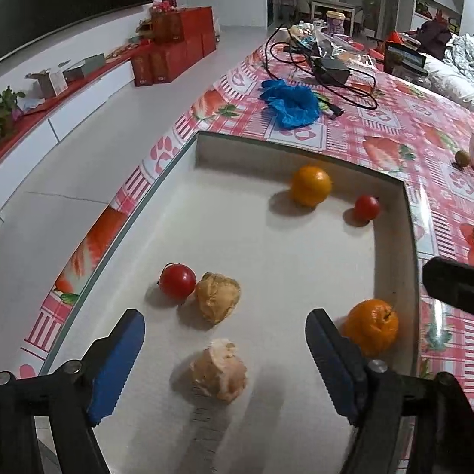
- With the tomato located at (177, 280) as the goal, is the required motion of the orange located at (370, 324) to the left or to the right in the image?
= left
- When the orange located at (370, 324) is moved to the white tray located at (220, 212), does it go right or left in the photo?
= left
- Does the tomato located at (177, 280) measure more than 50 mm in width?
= No
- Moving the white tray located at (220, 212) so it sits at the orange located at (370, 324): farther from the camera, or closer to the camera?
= closer
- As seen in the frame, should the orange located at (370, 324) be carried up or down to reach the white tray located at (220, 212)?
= up
